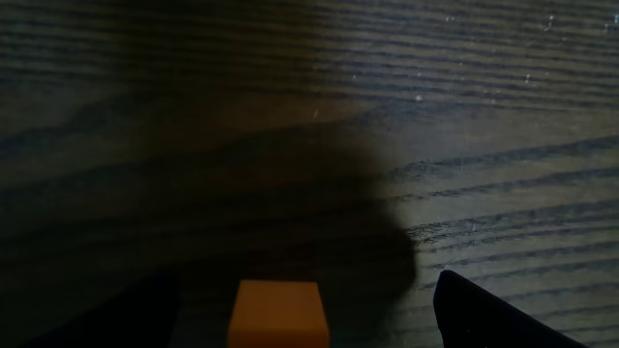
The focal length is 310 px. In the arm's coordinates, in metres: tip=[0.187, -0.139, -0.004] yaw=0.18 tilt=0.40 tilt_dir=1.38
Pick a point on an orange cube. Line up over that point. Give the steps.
Orange cube: at (278, 311)
Spot straight below the gripper: (303, 290)
Gap right in the image ≈ -0.008 m
Gap up in the image ≈ -0.001 m
Image right, in the arm's axes = (cos(yaw), sin(yaw)) = (cos(0.18), sin(0.18)) = (0.984, 0.179)
Image up, in the arm's axes = (-sin(yaw), cos(yaw)) = (-0.179, 0.984)
Move = gap right × image right + gap up × image up = -0.008 × (0.984, 0.179) + (-0.001) × (-0.179, 0.984) = (-0.008, -0.002) m
Target = tip + move = (0.187, -0.139) + (-0.008, -0.002) = (0.179, -0.141) m
Length of the move = √((-0.008)² + (-0.002)²) = 0.008 m
Lined up before the move (within 0.02 m)? 0.008 < 0.02, so yes
